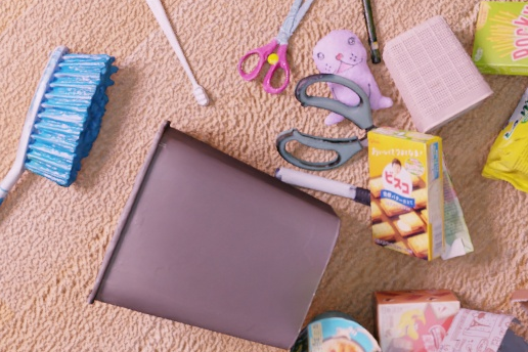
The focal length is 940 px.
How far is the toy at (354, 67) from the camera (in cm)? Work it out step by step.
Opposite edges: (348, 29), (373, 109)
Actual size across the line of sight ≈ 9.8 cm
Size in the image = √((373 - 348)² + (109 - 29)²) = 84 px
Depth = focal length · actual size / size in the image = 940 · 9.8 / 84 = 109.7 cm
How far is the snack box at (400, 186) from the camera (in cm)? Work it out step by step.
Opposite edges: (403, 130), (408, 254)
Actual size across the line of sight ≈ 14.1 cm
Size in the image = √((408 - 403)² + (254 - 130)²) = 124 px
Depth = focal length · actual size / size in the image = 940 · 14.1 / 124 = 106.9 cm
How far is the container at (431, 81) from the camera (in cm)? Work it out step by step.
Opposite edges: (408, 29), (458, 115)
Actual size across the line of sight ≈ 11.5 cm
Size in the image = √((458 - 408)² + (115 - 29)²) = 99 px
Depth = focal length · actual size / size in the image = 940 · 11.5 / 99 = 109.2 cm
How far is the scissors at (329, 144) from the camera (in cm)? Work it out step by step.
Opposite edges: (275, 140), (366, 139)
Actual size across the line of sight ≈ 10.5 cm
Size in the image = √((366 - 275)² + (140 - 139)²) = 91 px
Depth = focal length · actual size / size in the image = 940 · 10.5 / 91 = 108.5 cm
